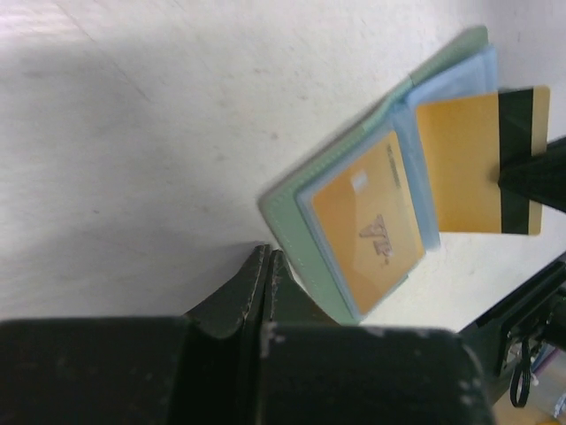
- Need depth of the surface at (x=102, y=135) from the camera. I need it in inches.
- 4.1 in
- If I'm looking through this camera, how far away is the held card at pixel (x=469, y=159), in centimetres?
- 17.5 cm
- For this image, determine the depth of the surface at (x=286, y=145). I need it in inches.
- 5.6 in
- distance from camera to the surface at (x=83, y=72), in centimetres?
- 9.8 cm
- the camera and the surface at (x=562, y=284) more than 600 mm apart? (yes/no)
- no
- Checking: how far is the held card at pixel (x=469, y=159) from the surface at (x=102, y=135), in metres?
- 0.166 m
